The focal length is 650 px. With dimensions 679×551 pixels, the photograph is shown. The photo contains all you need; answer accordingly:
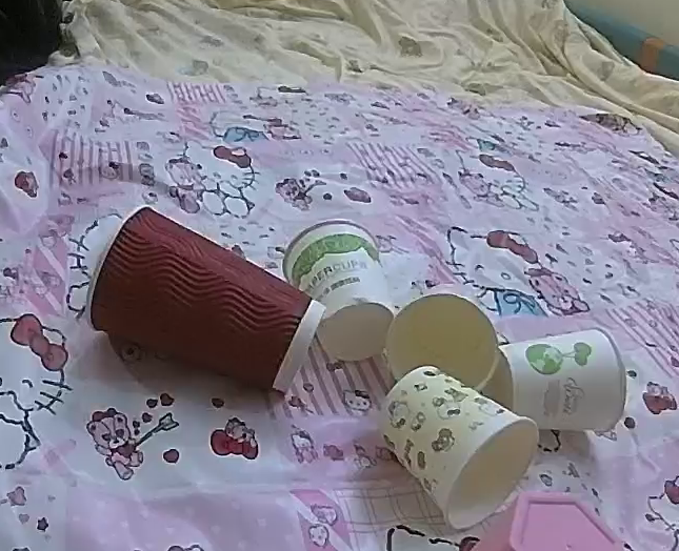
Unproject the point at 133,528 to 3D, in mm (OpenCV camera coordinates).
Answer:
(-96, 120, 280)

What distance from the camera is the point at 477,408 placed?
32.9 cm

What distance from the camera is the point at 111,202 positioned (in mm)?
554

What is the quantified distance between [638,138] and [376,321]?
89.5 centimetres

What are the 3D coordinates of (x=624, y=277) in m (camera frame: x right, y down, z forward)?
(0.290, -0.010, 0.613)

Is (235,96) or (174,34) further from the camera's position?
(174,34)

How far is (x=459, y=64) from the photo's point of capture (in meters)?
1.343

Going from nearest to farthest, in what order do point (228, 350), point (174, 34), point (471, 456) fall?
point (471, 456) < point (228, 350) < point (174, 34)

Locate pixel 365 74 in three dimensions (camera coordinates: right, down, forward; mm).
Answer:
(62, -371, 1161)

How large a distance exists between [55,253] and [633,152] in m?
0.939

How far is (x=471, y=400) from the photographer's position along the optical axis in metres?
0.336

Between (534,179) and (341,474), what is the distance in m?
0.556

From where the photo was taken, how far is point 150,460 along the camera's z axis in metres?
0.326

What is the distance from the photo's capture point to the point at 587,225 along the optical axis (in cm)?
70.8

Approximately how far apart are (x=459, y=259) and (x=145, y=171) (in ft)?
1.009

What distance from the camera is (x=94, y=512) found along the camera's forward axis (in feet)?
0.915

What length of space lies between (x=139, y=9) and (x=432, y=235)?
106.1 cm

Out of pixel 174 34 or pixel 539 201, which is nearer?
pixel 539 201

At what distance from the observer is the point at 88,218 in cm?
51.4

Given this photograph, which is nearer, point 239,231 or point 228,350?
point 228,350

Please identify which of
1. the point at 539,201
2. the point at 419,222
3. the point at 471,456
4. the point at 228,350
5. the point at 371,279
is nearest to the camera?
the point at 471,456

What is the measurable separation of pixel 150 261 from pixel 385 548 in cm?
20.4

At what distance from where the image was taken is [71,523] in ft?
0.882
